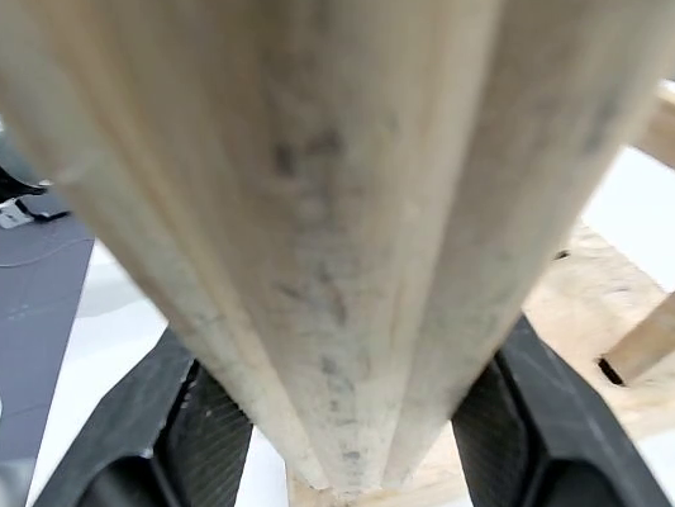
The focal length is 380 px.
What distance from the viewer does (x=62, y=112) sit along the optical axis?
0.107 feet

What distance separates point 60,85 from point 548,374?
70 mm

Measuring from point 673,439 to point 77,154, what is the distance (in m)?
0.27

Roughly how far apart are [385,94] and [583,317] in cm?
23.8

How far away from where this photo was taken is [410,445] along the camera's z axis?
8.4 centimetres

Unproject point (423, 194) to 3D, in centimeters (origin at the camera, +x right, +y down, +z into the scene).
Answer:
(0.8, -0.5, 3.4)

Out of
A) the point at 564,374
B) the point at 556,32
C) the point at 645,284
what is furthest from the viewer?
the point at 645,284

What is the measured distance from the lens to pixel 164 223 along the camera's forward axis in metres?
0.04

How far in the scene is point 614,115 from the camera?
31 mm

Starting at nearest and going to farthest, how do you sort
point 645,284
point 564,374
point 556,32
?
point 556,32
point 564,374
point 645,284

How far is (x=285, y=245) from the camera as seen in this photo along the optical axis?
0.04 m

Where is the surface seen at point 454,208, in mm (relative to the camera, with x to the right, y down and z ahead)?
(11, -4, 36)

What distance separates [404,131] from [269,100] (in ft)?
0.04

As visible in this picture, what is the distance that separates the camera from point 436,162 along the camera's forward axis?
0.03 meters

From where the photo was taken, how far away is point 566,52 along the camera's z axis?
0.03 meters

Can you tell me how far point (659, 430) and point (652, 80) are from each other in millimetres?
234

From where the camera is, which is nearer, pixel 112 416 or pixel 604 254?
pixel 112 416

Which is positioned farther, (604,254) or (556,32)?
(604,254)

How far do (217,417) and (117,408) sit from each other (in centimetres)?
1.5

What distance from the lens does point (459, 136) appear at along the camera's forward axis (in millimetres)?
31

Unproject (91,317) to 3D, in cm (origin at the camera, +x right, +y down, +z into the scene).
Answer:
(-22.5, 5.9, 36.5)

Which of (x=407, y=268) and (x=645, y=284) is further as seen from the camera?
(x=645, y=284)

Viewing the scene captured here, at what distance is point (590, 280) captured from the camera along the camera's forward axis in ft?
0.77
